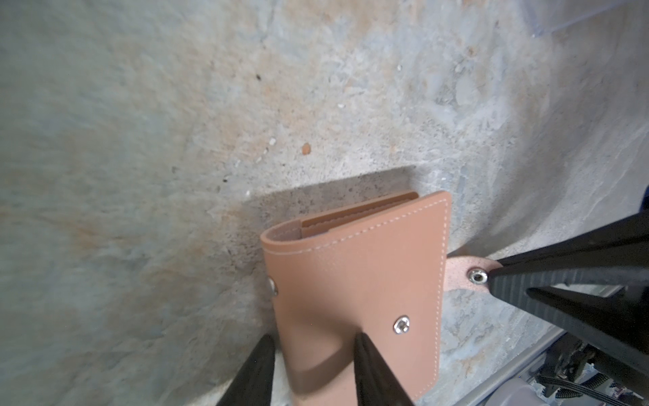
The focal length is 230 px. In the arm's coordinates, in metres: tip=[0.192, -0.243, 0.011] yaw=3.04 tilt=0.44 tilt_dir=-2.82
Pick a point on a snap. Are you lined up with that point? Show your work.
Snap: at (477, 276)
Spot straight below the gripper: (311, 347)
Offset right in the image: about 0.108 m
Offset up in the image: about 0.004 m
Image right, in the arm's axes = (cos(yaw), sin(yaw)) = (cos(3.04), sin(3.04)) = (-0.995, 0.101)
Image up, in the arm's axes = (-sin(yaw), cos(yaw)) = (-0.101, -0.995)
Move = offset right * image right + offset up * image up = 0.108 * (-0.995, 0.101) + 0.004 * (-0.101, -0.995) = (-0.108, 0.007) m
New position = tip + move = (0.192, -0.243) + (-0.108, 0.007) = (0.084, -0.236) m
Distance to move = sqrt((-0.108)^2 + 0.007^2) = 0.108 m
Lined up (within 0.02 m)? 0.108 >= 0.02, so no
